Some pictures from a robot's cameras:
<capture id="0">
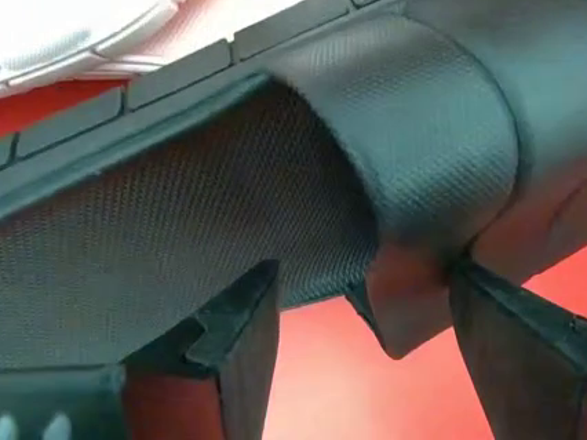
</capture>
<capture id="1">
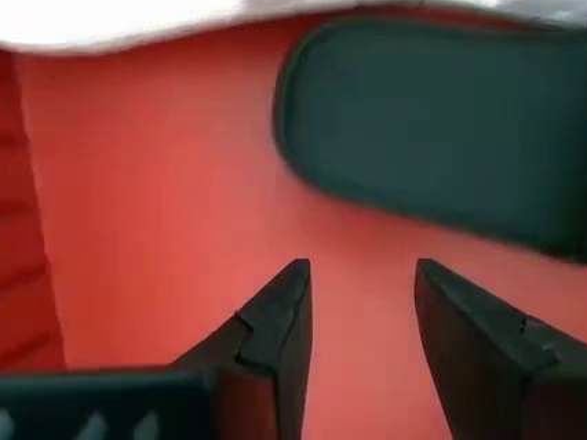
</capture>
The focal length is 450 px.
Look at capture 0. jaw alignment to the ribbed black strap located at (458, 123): 1.5 cm to the right, then 4.0 cm up
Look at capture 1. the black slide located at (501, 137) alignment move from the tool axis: 5.9 cm to the right, then 1.7 cm up
